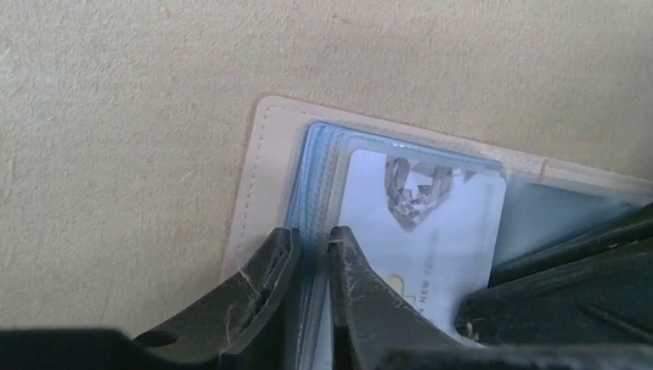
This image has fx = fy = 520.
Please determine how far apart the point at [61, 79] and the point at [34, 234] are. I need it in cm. About 4.1 centimeters.
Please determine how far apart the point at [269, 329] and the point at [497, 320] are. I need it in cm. About 10.2 centimeters.
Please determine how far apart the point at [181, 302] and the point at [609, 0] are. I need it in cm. About 17.9 centimeters.
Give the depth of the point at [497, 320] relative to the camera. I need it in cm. About 16.1 centimeters.
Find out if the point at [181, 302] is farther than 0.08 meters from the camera Yep.
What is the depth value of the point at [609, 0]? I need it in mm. About 183 millimeters.
